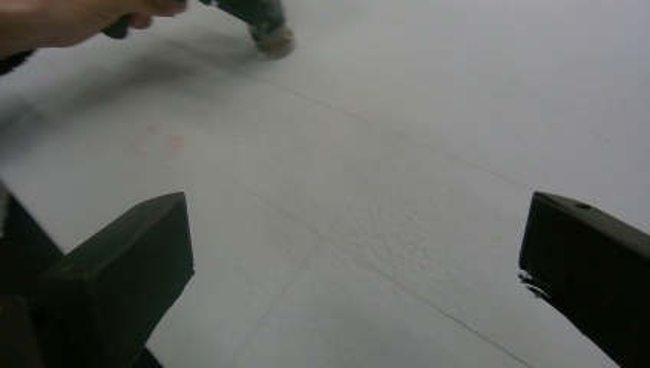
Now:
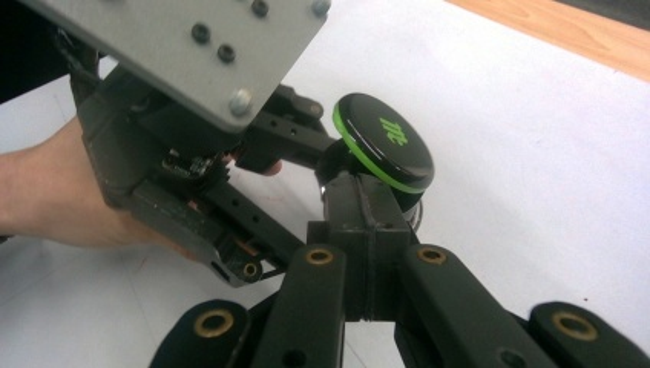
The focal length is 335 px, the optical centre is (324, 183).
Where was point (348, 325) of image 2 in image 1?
[263, 74]
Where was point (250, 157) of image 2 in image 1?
out of view
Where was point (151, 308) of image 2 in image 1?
[132, 109]
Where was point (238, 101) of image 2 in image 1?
out of view
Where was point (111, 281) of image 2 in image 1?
[98, 107]
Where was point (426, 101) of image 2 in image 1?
out of view
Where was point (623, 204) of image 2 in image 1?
out of view
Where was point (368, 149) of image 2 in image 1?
out of view
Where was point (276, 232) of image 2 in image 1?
out of view
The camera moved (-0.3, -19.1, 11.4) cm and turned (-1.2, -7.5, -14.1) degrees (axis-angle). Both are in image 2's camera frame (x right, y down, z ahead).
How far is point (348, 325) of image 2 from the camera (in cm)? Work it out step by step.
Match in image 1: (263, 74)
Lens distortion: small
Corrected for the turn = (263, 74) rotated by (1.2, 7.5, 14.1) degrees = (336, 61)
Parallax in y = 61 - 325 = -264 px
Pixels from centre = 61 - 183 = -122 px
Depth = (focal length * move down - pixels from centre * move ahead) / parallax = (335 * (-19.1) - (-122) * 11.4) / (-264) = (-6398.5 - (-1390.8)) / (-264) = -5007.7 / (-264) = 19.0 cm
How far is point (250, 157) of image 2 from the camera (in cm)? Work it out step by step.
Match in image 1: out of view, so can't triangulate
Estimated depth ~ 16.6 cm
